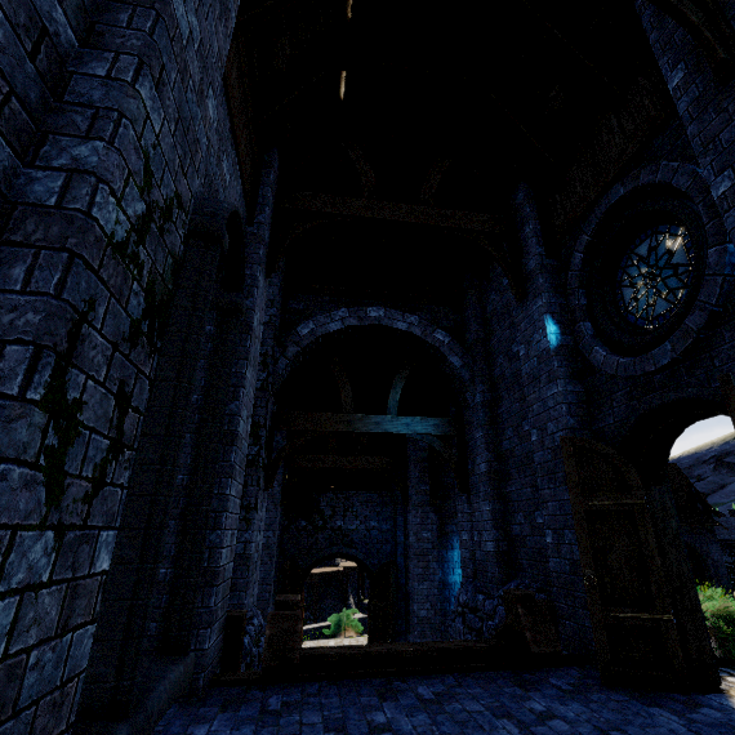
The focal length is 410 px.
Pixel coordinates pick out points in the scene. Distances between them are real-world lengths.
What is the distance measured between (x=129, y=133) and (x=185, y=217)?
818mm

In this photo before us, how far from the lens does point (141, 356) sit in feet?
7.13

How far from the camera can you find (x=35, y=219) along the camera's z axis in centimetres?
156

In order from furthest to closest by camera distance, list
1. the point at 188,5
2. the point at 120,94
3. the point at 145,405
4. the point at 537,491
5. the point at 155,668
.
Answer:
1. the point at 537,491
2. the point at 155,668
3. the point at 188,5
4. the point at 145,405
5. the point at 120,94

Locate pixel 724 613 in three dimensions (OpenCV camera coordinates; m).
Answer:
(4.82, 3.30, 5.49)

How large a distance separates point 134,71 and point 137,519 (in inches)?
99.5

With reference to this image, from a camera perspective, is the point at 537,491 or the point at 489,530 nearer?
the point at 537,491

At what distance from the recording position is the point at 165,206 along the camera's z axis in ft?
7.65

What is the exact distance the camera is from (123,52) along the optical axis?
1.93 metres

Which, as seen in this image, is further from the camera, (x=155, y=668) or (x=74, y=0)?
(x=155, y=668)

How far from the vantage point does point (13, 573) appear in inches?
53.6

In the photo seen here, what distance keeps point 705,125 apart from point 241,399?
5764 millimetres

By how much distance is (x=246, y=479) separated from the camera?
7.74 metres

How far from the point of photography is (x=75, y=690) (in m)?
1.80

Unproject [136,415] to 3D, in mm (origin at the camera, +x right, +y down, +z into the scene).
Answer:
(-1177, 243, 2171)

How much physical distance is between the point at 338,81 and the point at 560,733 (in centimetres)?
907

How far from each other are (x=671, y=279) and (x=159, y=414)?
5.62m

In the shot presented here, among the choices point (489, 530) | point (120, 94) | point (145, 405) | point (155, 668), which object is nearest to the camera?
point (120, 94)

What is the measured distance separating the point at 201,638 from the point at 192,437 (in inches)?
81.9

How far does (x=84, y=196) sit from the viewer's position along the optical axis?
1.63 meters

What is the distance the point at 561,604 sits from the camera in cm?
568

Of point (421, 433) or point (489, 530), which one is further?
point (421, 433)

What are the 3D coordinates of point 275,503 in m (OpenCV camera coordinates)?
(-2.93, 4.36, 13.59)
